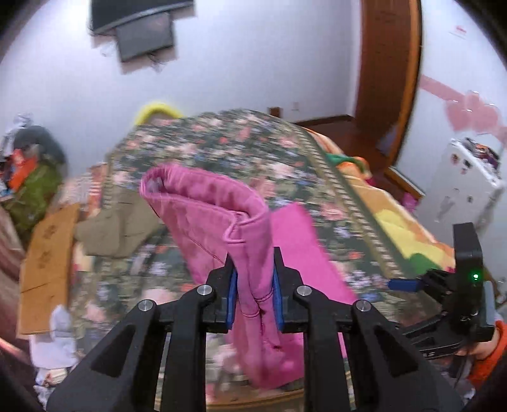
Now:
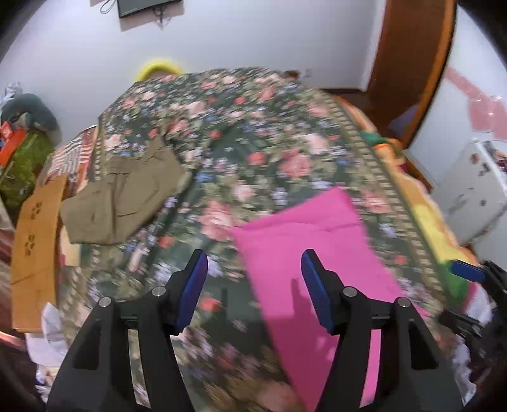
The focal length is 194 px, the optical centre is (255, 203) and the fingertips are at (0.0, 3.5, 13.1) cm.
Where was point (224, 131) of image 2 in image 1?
[208, 167]
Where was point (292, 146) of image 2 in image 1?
[261, 174]
